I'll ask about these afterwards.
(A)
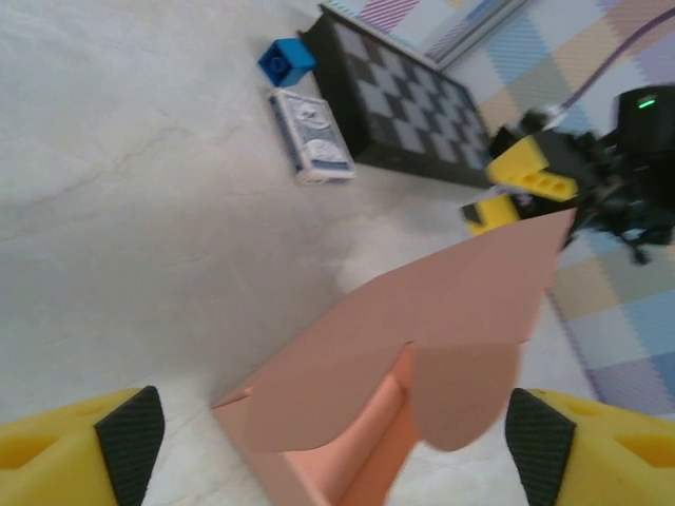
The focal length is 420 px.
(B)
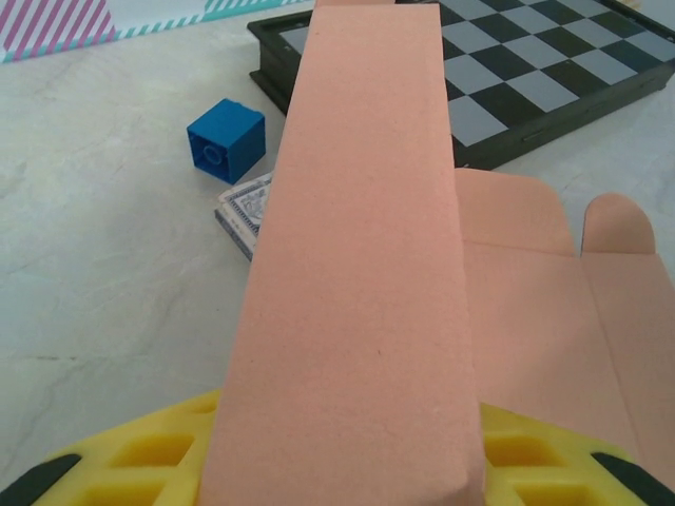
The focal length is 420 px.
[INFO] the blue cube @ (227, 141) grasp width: 5.3 centimeters.
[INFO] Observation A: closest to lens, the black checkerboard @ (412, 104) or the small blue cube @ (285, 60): The small blue cube.
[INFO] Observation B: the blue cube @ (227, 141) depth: 24.6 centimeters.
